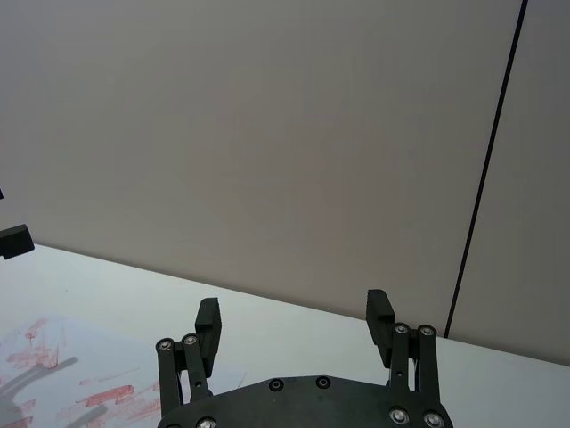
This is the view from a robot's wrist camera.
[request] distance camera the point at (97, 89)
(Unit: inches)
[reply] Roughly 19.6 inches.
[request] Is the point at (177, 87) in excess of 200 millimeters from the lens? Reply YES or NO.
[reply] YES.
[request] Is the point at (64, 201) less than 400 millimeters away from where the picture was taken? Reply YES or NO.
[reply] NO.
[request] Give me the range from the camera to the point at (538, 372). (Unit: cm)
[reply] The point at (538, 372) sits about 39.9 centimeters away.
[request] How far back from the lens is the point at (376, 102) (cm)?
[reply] The camera is 40.2 centimeters from the point at (376, 102).
